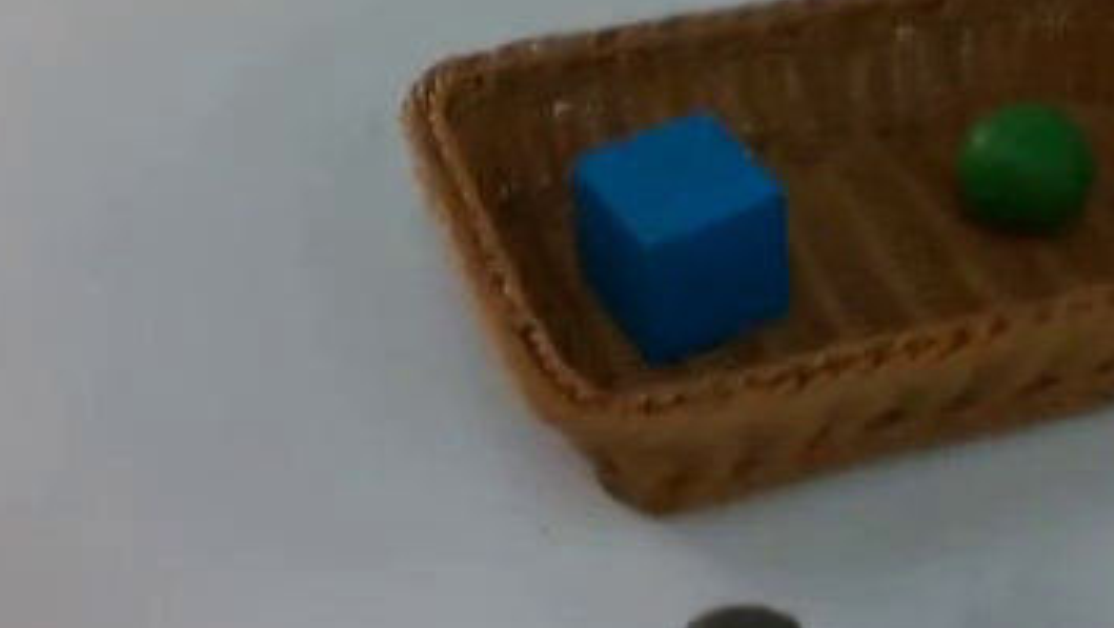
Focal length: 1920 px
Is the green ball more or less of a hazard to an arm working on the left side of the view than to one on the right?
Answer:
Less
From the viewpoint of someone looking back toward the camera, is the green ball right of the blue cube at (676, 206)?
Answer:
No
